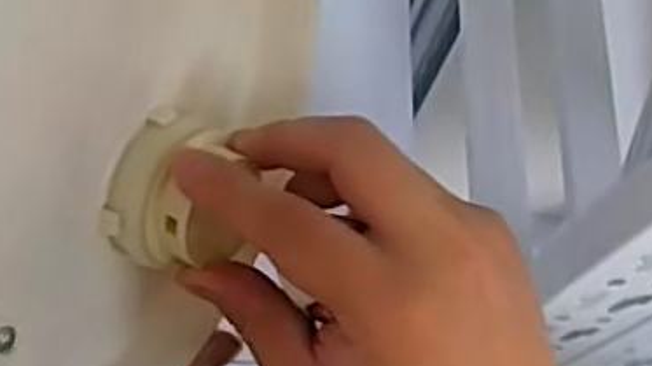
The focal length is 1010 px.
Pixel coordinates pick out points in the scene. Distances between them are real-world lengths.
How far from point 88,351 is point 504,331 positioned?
139mm

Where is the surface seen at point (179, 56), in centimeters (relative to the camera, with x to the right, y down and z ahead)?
(-4.9, -4.2, 33.4)

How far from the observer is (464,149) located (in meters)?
0.631

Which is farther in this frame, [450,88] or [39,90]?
[450,88]

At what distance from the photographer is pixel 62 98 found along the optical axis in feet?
0.940

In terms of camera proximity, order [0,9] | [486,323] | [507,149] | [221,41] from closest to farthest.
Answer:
[0,9] < [486,323] < [221,41] < [507,149]

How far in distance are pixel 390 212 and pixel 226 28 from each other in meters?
0.095

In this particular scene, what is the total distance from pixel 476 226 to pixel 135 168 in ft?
0.358

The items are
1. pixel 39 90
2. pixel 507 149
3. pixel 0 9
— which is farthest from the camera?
pixel 507 149

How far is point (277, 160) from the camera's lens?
336 millimetres

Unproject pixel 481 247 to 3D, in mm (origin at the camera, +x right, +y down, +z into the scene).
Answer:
(46, 19, 315)

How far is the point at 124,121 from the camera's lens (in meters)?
0.321

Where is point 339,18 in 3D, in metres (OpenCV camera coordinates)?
(0.010, -0.124, 0.762)

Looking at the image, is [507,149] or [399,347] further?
[507,149]

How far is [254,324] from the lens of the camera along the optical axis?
1.105ft

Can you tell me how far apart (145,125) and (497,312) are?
0.409 ft

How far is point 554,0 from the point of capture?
67.1 centimetres

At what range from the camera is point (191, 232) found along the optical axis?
325 mm

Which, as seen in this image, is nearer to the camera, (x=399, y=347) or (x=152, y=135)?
(x=399, y=347)

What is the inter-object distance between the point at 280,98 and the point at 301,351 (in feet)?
0.333

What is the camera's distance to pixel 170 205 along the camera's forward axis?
1.072 feet

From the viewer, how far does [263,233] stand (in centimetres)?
29.7

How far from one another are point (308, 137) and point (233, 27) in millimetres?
57
